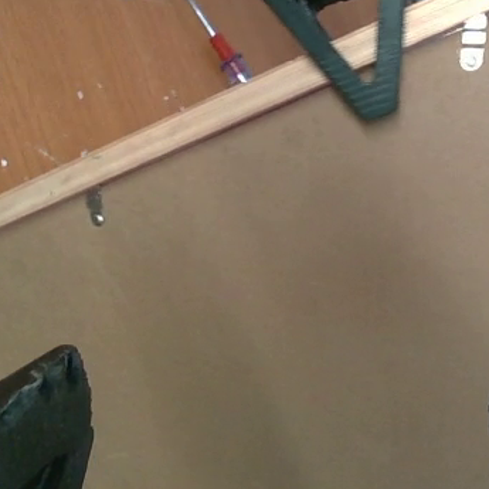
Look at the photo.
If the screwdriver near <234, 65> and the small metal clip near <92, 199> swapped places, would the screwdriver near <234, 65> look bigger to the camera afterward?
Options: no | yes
yes

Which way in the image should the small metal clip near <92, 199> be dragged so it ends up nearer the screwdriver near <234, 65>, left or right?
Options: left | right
right

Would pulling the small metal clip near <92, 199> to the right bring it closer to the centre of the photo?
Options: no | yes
yes

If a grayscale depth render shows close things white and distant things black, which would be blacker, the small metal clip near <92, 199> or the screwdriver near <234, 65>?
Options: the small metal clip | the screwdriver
the screwdriver

